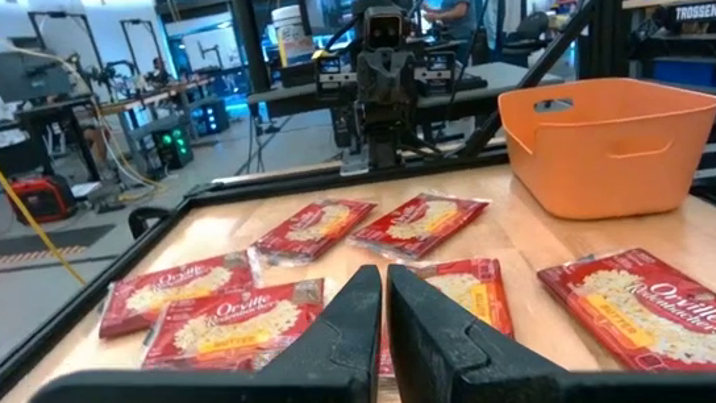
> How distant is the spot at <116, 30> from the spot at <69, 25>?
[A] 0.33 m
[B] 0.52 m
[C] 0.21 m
B
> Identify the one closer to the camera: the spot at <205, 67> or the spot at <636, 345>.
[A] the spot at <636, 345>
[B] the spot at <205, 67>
A
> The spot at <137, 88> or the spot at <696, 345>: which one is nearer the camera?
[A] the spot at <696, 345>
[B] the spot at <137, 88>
A
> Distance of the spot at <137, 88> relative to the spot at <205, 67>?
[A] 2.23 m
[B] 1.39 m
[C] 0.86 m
C
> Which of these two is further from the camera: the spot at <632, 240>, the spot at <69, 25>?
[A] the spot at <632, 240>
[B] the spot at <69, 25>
B
